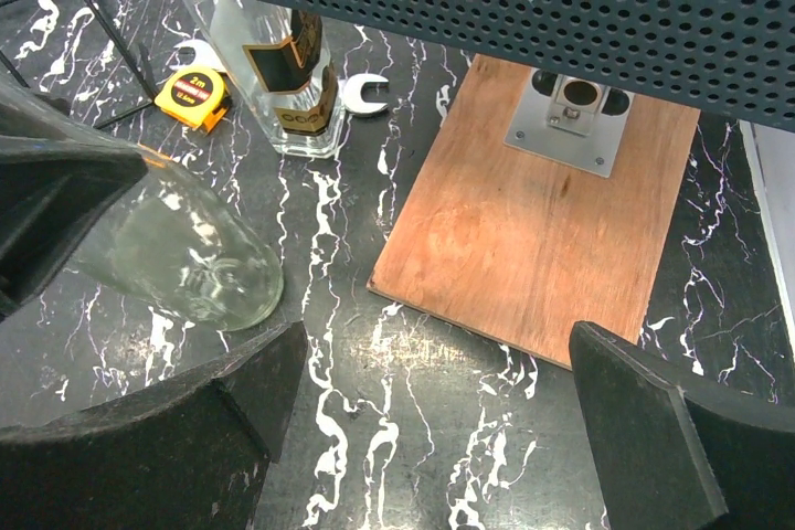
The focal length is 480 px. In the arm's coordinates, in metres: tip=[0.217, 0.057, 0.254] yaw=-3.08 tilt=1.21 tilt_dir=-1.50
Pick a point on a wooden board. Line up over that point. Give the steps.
Wooden board: at (525, 248)
Going straight down, the gripper lands at: (442, 394)
Offset right in the image: about 0.071 m
Offset up in the image: about 0.118 m
Image right, in the arm's axes = (cos(yaw), sin(yaw)) = (cos(-3.08), sin(-3.08)) = (-0.998, -0.062)
Image up, in the arm's axes = (-sin(yaw), cos(yaw)) = (0.062, -0.998)
Move = offset right * image right + offset up * image up = 0.071 * (-0.998, -0.062) + 0.118 * (0.062, -0.998) = (-0.064, -0.122) m
New position = tip + move = (0.217, 0.057) + (-0.064, -0.122) = (0.153, -0.065) m
Length of the move = sqrt((-0.064)^2 + (-0.122)^2) = 0.138 m
Lined up already (within 0.02 m)? 0.138 >= 0.02, so no
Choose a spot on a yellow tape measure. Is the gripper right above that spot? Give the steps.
Yellow tape measure: at (192, 98)
Going straight down, the gripper lands at: (442, 394)
Offset right in the image: about -0.229 m
Offset up in the image: about 0.267 m
Image right, in the arm's axes = (cos(yaw), sin(yaw)) = (cos(-3.08), sin(-3.08)) = (-0.998, -0.062)
Image up, in the arm's axes = (-sin(yaw), cos(yaw)) = (0.062, -0.998)
Move = offset right * image right + offset up * image up = -0.229 * (-0.998, -0.062) + 0.267 * (0.062, -0.998) = (0.245, -0.252) m
New position = tip + move = (0.217, 0.057) + (0.245, -0.252) = (0.462, -0.195) m
Length of the move = sqrt(0.245^2 + (-0.252)^2) = 0.351 m
Lined up (within 0.02 m)? 0.351 >= 0.02, so no
